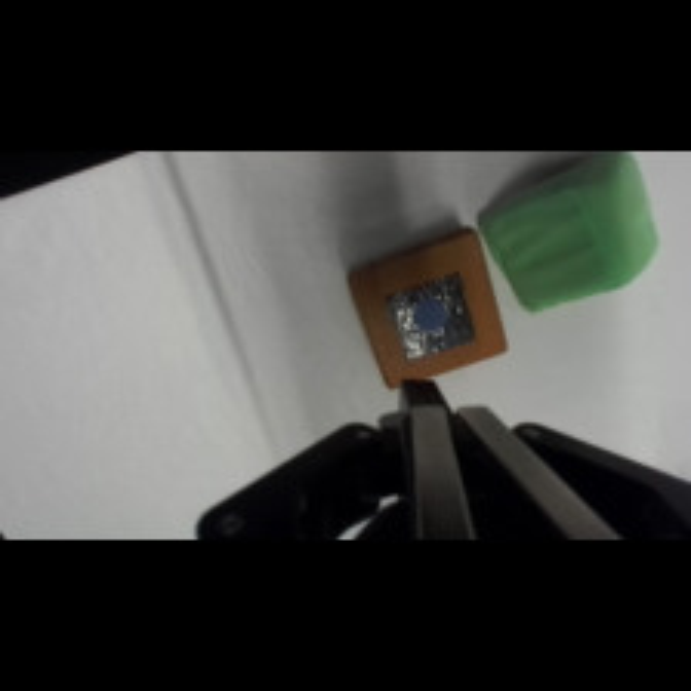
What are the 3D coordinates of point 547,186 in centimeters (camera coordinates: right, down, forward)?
(12.9, -10.6, 24.0)

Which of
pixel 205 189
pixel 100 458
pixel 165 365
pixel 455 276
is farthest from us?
pixel 100 458

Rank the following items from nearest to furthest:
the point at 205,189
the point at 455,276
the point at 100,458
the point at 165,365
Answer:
the point at 455,276, the point at 205,189, the point at 165,365, the point at 100,458

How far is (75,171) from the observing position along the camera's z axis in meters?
0.27

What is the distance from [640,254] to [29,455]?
1.659ft

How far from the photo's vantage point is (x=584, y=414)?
0.31 m

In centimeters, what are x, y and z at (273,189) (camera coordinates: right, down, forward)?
(-5.3, -11.5, 26.6)

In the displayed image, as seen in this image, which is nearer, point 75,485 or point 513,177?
point 513,177

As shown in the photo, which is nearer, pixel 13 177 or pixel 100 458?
pixel 13 177

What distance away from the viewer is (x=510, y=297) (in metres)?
0.29

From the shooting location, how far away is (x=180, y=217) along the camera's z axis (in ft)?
0.90

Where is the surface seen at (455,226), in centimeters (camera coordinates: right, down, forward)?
(7.9, -9.0, 27.1)

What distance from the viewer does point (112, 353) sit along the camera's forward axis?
0.30 m

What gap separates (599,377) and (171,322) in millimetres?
348

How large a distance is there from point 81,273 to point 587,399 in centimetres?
41.6

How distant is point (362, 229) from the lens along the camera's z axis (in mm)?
273

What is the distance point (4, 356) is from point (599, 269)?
1.480 feet

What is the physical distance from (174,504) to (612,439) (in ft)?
1.29

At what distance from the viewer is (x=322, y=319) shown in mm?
293

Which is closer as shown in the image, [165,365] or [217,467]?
[165,365]

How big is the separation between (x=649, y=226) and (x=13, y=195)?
443mm

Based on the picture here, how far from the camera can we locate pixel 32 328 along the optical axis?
0.984ft

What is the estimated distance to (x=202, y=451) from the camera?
0.33m
